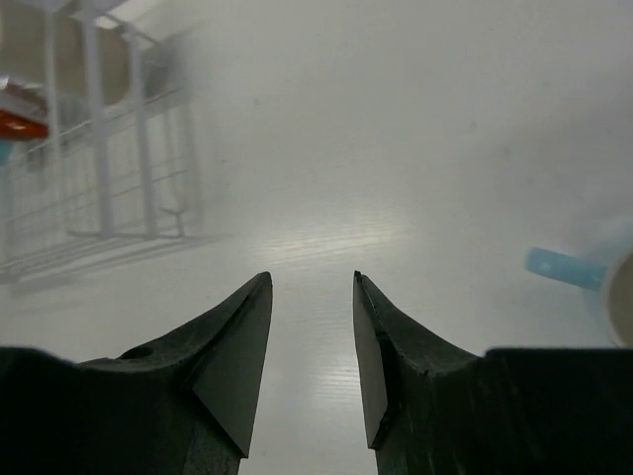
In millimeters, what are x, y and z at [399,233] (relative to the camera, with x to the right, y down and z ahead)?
(69, -2, 362)

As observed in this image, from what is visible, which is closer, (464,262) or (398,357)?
(398,357)

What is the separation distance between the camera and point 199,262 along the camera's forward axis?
468 millimetres

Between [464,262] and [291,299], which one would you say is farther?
[291,299]

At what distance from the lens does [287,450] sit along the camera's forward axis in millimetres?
401

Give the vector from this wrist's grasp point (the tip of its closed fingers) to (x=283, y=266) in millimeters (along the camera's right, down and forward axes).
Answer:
(-39, 15, 266)

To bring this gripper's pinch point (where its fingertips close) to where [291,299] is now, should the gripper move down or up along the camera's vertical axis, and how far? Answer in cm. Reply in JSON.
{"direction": "down", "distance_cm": 4.9}

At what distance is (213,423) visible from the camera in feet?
0.257

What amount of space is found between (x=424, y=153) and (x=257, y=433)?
340 mm

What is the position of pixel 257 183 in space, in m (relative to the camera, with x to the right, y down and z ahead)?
(-0.075, -0.058, 0.435)

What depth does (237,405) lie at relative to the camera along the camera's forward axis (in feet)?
0.322

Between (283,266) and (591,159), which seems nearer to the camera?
(591,159)

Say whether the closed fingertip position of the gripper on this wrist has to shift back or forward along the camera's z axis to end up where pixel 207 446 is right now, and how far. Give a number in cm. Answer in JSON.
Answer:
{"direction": "back", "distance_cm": 7.5}

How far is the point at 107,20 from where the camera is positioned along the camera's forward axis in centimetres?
56.9

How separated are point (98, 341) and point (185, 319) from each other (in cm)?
17.2

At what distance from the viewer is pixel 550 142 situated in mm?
310

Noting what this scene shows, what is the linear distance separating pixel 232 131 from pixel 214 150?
0.035 metres

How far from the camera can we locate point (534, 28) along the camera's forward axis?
31.9 cm

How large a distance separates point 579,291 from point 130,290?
1.675 feet

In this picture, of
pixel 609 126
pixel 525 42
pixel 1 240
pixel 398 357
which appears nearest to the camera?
pixel 398 357

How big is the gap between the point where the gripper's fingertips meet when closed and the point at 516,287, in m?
0.235

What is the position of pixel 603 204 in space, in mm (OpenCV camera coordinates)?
(213, -24, 293)

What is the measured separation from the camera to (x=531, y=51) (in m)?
0.319

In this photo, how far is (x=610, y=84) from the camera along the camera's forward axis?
0.967 ft

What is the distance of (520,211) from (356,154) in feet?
0.517

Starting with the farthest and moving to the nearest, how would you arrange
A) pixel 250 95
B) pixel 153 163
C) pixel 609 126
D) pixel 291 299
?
pixel 153 163 → pixel 250 95 → pixel 291 299 → pixel 609 126

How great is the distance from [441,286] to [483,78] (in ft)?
0.607
